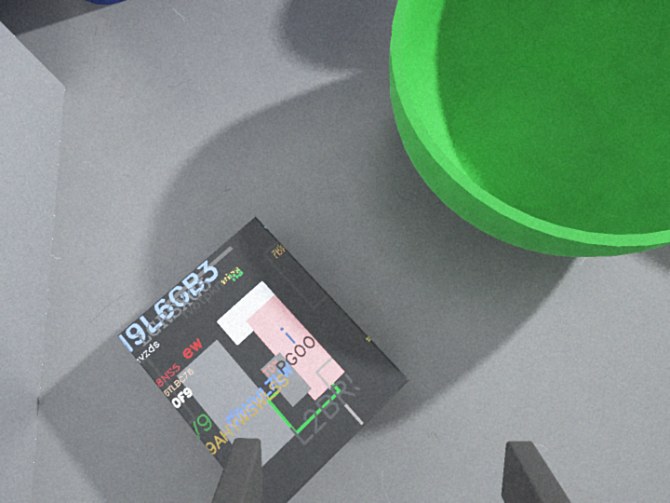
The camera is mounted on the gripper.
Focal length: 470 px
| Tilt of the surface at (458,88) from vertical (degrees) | 51° |
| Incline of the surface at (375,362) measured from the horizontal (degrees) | 0° |
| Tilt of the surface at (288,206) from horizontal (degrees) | 0° |
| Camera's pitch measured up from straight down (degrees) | 14° |
